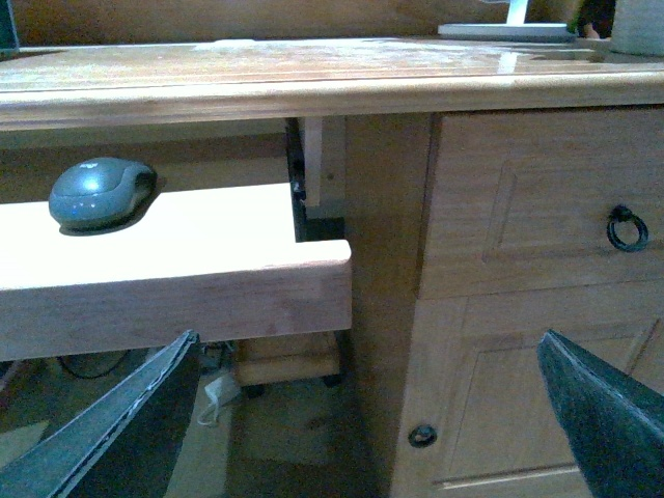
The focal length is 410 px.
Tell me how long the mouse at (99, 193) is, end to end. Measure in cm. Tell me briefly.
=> Probably 7.8 cm.
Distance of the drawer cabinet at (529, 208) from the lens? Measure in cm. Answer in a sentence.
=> I'd say 39.1 cm.
